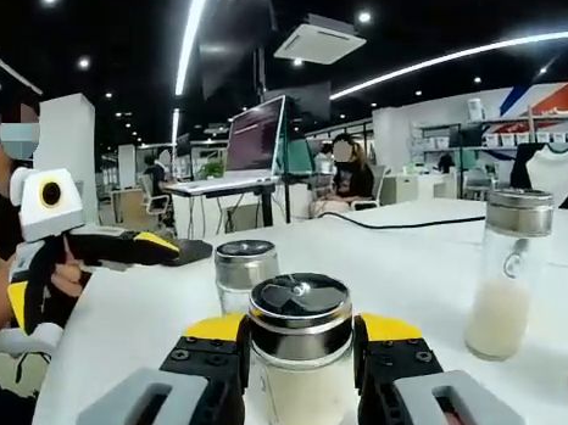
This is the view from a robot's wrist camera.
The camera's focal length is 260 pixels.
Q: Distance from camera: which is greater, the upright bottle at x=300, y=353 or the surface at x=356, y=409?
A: the surface at x=356, y=409
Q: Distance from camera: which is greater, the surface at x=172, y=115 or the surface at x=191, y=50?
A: the surface at x=172, y=115
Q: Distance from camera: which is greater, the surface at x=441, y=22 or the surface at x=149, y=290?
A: the surface at x=441, y=22
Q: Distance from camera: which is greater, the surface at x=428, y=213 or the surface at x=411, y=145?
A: the surface at x=411, y=145
